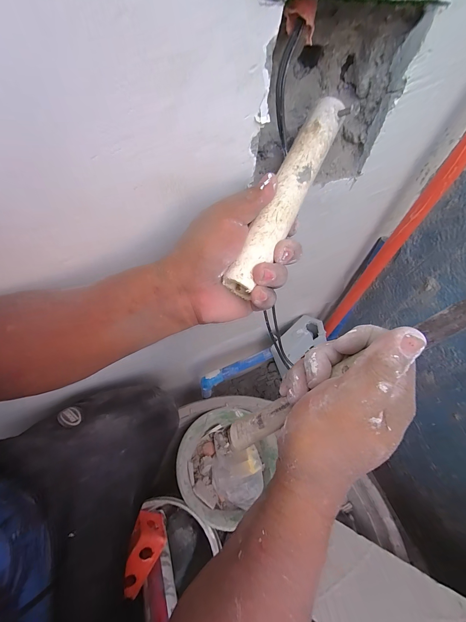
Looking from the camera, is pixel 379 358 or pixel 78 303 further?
pixel 78 303

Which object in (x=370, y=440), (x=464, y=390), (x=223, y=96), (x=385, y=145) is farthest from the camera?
(x=464, y=390)

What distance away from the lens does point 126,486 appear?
35.1cm

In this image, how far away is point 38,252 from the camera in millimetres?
240

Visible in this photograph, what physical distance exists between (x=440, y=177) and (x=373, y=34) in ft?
0.508

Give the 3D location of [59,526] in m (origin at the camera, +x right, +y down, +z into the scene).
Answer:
(-0.201, 0.250, 0.311)

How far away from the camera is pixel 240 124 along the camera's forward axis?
207 millimetres

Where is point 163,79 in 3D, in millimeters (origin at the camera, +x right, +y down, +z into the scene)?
(-43, -144, 167)

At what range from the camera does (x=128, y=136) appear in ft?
0.613

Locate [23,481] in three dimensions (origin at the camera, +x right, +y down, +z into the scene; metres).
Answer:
(-0.268, 0.219, 0.343)

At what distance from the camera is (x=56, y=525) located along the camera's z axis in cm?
31.2

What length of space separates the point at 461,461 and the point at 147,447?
1.671ft

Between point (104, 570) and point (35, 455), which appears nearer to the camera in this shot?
point (104, 570)

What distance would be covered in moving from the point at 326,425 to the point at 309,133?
23.5 cm

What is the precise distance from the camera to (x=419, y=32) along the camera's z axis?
21.3 centimetres

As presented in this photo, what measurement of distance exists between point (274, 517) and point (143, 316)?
6.31 inches

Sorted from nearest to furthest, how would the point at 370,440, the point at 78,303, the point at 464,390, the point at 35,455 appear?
the point at 370,440 < the point at 78,303 < the point at 35,455 < the point at 464,390

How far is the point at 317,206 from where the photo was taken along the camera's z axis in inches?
12.68

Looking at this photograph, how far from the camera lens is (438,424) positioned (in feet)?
1.516

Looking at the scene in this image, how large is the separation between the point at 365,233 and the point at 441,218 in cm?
9.3

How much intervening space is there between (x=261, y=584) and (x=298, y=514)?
47mm

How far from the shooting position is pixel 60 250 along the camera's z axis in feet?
0.800

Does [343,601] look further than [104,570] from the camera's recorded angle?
Yes
